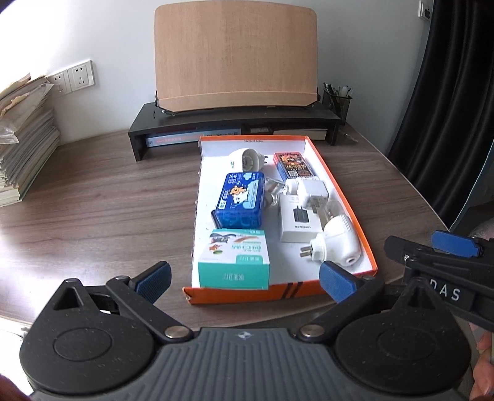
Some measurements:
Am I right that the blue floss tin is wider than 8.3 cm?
No.
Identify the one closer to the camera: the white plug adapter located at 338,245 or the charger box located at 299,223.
The white plug adapter.
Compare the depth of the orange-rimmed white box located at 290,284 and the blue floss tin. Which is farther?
The blue floss tin.
